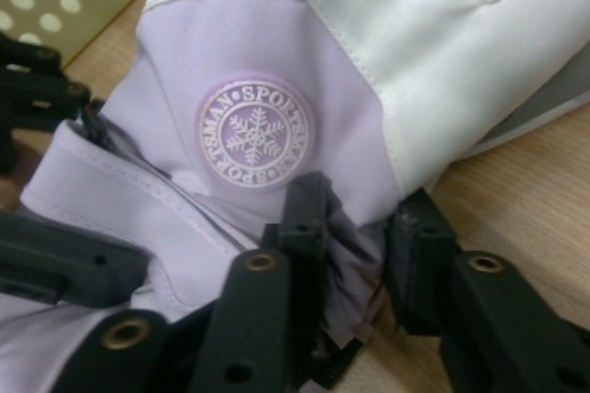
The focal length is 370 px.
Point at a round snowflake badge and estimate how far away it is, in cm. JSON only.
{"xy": [253, 132], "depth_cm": 8.8}
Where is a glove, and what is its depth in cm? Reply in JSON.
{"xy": [348, 83], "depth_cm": 8.5}
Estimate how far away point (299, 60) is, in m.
0.084
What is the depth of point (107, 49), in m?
0.211
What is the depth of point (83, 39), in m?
0.214
